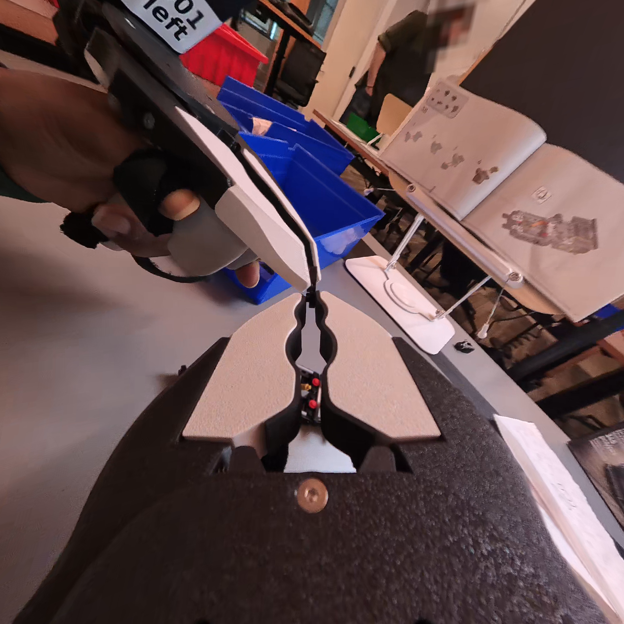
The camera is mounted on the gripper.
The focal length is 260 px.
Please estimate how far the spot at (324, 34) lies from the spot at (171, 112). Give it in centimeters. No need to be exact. 604 cm.
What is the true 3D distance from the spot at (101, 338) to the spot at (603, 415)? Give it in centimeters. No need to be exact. 354 cm.
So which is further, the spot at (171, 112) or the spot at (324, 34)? The spot at (324, 34).
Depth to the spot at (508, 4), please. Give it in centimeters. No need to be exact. 325 cm.
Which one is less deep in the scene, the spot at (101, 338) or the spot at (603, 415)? The spot at (101, 338).
